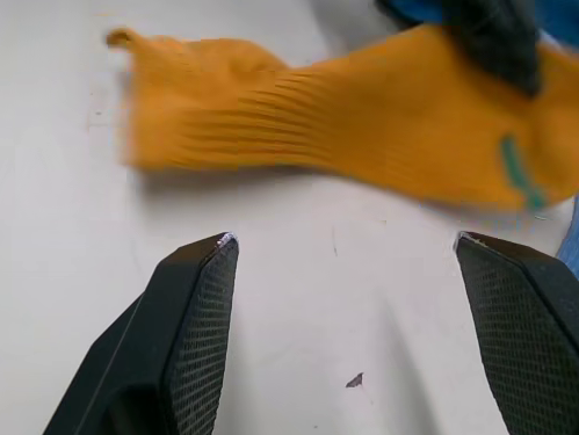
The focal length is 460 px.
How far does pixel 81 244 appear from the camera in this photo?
5.50 inches

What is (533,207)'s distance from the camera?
174 millimetres

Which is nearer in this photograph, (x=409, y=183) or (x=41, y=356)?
(x=41, y=356)

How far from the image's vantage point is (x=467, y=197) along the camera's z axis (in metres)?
0.179

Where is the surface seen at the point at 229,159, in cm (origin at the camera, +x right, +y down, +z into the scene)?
(-2.1, -2.0, 15.7)

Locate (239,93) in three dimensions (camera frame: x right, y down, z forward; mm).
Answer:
(-18, -43, 158)

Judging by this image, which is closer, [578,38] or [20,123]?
[20,123]

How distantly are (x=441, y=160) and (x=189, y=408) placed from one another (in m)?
0.145

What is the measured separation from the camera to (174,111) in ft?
0.498

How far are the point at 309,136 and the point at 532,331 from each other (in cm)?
11.5

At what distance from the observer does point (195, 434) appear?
0.072 m

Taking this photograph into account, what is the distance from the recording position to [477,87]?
18.3 cm

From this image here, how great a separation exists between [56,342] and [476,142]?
0.534 feet

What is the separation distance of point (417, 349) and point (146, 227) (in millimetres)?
97

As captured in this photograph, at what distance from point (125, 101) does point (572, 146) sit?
0.172m

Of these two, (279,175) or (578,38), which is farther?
(578,38)

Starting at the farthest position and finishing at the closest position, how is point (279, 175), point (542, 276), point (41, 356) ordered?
point (279, 175) → point (41, 356) → point (542, 276)

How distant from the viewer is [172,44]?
0.171 meters

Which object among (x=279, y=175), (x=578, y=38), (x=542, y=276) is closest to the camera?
(x=542, y=276)

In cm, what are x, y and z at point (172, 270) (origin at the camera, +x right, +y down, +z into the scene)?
(-2.0, 0.9, 7.7)

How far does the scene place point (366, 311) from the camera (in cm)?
15.3

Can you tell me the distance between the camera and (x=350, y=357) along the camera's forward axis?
0.143 meters

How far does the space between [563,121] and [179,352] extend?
0.568 feet
